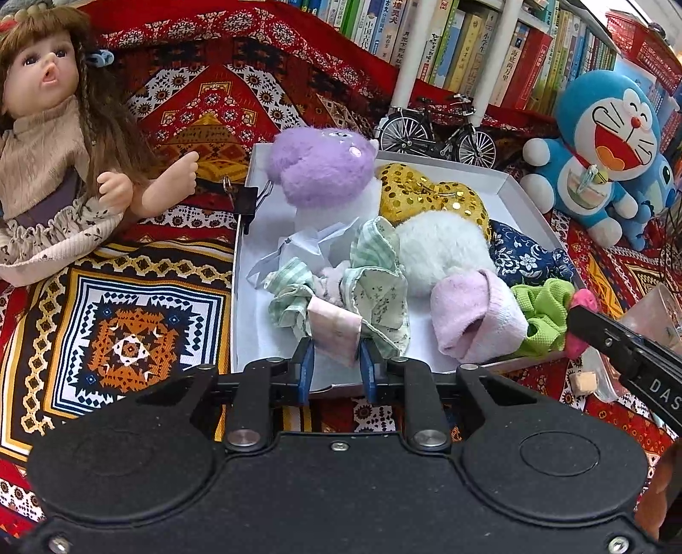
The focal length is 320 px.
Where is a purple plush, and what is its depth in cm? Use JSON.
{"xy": [323, 168], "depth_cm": 18.7}
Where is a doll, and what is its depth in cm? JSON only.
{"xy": [76, 160], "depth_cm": 15.7}
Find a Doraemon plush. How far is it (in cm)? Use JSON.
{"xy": [593, 154], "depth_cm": 29.1}
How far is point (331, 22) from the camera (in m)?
0.269
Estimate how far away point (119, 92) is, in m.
0.189
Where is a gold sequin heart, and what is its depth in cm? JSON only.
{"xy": [408, 193], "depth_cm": 25.7}
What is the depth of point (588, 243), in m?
0.363
